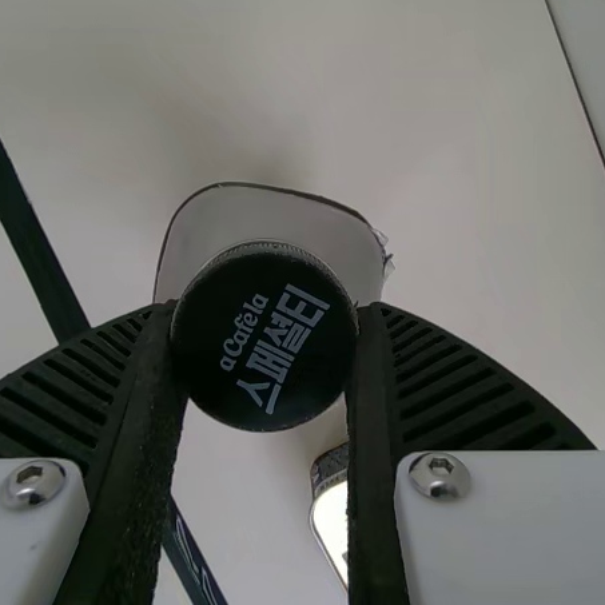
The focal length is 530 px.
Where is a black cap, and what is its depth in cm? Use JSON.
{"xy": [265, 325], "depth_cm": 10.7}
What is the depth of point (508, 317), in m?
0.300
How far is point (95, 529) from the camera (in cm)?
6.4
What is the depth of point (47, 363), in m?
0.094
